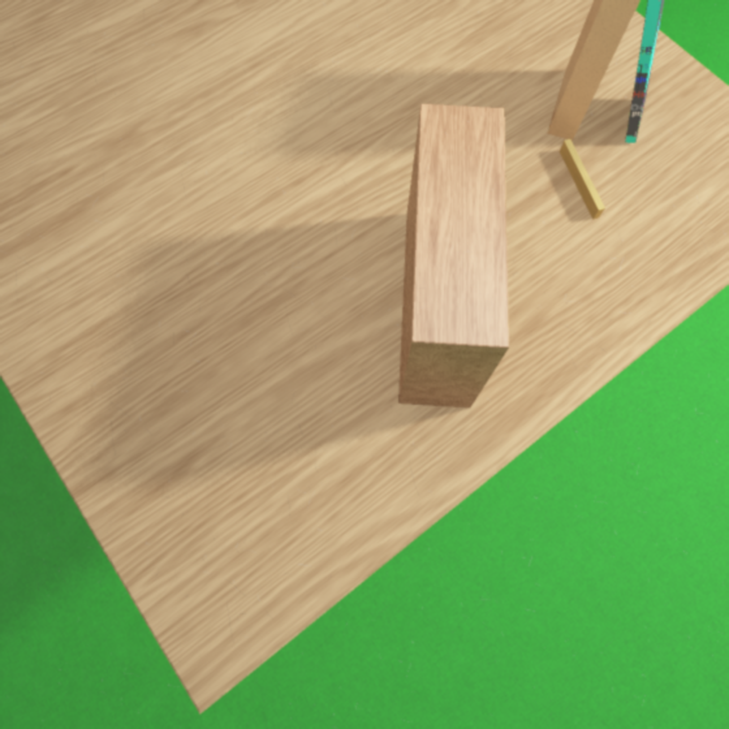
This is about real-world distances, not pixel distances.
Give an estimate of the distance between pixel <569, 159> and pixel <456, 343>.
about 401 millimetres
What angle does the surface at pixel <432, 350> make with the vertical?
about 0 degrees
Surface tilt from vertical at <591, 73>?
about 0 degrees
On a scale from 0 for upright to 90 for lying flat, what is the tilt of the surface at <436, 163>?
about 90 degrees
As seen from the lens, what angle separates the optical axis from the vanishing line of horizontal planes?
about 70 degrees
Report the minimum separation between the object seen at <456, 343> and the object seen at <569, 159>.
about 142 millimetres
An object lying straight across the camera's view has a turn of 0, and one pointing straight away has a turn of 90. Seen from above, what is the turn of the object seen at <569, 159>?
about 74 degrees
